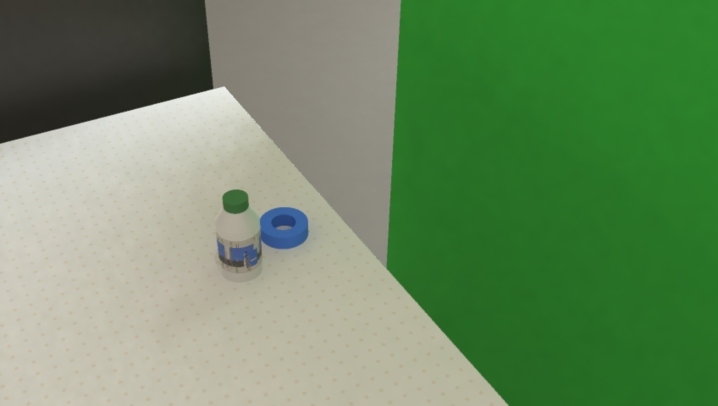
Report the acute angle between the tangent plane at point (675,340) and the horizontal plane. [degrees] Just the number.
90
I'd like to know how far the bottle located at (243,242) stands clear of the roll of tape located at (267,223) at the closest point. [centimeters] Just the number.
2.6
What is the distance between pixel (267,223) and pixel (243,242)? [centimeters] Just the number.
10.2
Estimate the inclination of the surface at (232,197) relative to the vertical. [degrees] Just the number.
90
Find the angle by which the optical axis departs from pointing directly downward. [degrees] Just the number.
52
